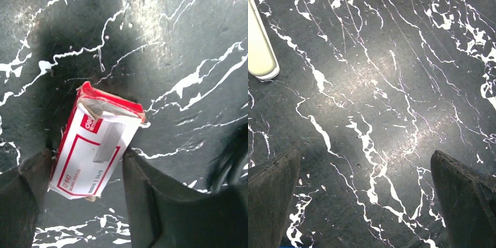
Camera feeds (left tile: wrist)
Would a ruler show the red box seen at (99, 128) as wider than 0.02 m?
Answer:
yes
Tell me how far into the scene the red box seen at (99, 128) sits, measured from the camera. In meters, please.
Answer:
0.117 m, roughly.
